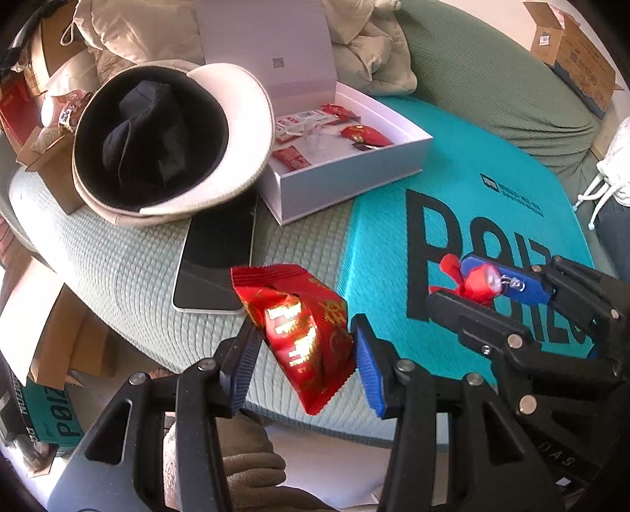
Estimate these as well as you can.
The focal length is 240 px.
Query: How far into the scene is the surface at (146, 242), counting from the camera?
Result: 0.210m
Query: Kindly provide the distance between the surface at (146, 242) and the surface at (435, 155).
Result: 0.418m
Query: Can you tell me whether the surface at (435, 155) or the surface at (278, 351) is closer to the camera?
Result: the surface at (278, 351)
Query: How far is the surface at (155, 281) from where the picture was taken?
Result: 0.191m
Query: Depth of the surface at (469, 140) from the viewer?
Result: 0.395m
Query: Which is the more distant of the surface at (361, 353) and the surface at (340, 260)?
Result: the surface at (340, 260)
